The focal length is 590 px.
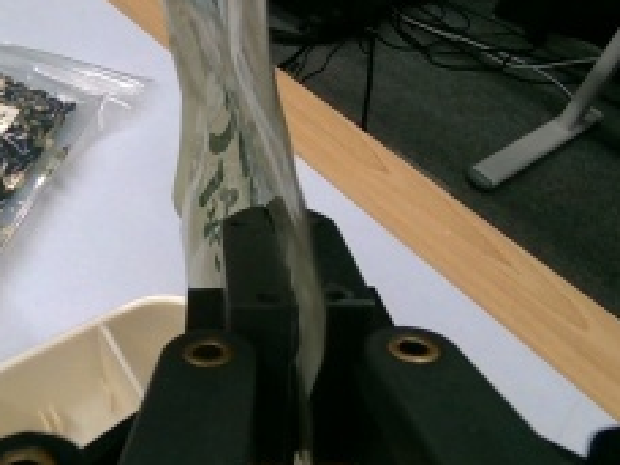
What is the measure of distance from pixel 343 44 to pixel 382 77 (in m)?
0.171

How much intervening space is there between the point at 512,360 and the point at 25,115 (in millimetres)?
281

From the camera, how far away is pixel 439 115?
159.9cm

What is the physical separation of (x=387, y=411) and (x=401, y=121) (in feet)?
5.020

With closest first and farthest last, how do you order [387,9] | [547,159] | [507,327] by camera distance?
[507,327]
[547,159]
[387,9]

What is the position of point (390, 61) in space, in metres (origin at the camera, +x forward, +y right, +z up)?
(1.722, 0.221, 0.490)

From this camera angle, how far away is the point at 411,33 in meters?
1.842

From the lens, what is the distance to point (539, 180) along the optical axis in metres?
1.493

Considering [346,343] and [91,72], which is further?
[91,72]

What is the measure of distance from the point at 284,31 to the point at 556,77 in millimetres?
789

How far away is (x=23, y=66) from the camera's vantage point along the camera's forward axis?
33.5 centimetres

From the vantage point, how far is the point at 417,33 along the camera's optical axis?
1.849 metres

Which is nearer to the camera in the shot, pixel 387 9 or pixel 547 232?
pixel 547 232

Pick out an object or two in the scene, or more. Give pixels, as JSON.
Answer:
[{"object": "packet", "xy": [227, 93]}]

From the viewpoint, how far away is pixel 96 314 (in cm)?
25.8

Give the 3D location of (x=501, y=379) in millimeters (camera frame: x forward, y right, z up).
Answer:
(286, 85, -67)

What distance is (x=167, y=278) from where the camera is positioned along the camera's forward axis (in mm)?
278

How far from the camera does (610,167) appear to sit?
5.205 feet
